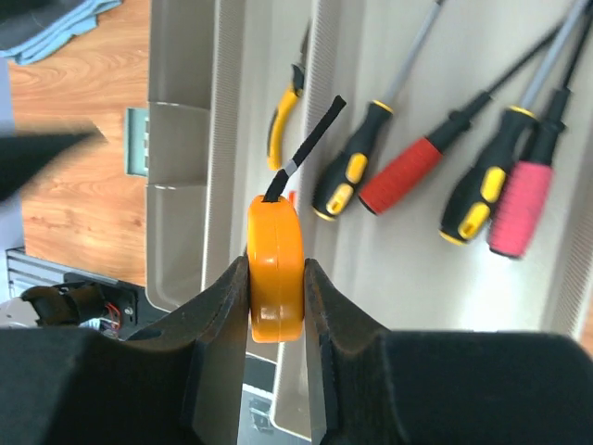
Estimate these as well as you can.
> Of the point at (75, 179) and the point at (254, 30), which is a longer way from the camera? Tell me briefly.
The point at (75, 179) is more distant.
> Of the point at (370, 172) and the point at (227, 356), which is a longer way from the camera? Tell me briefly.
The point at (370, 172) is more distant.
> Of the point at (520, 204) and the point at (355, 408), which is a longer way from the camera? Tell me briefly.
The point at (520, 204) is more distant.
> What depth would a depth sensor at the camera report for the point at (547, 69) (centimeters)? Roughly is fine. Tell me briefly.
I'd estimate 20 centimeters.
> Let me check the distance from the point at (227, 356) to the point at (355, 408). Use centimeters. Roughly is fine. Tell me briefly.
They're about 5 centimeters apart.
